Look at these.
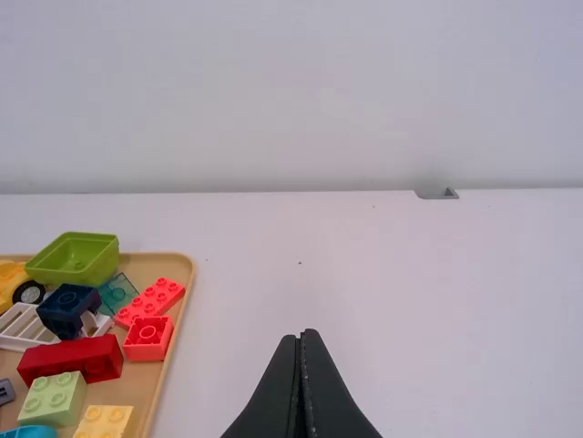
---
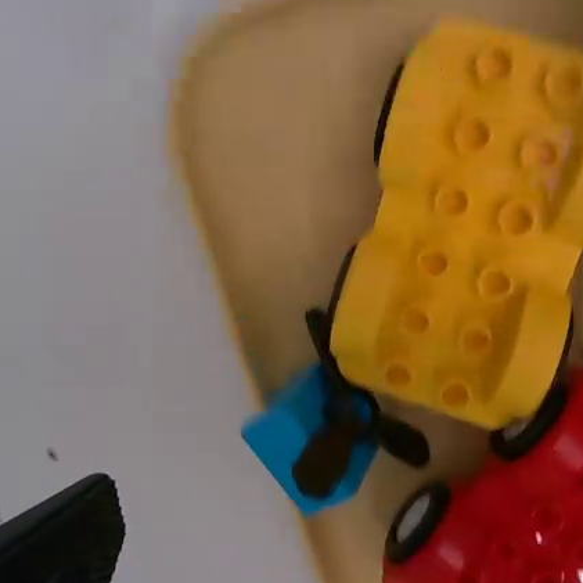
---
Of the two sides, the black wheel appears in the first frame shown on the left.
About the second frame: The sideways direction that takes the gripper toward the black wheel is right.
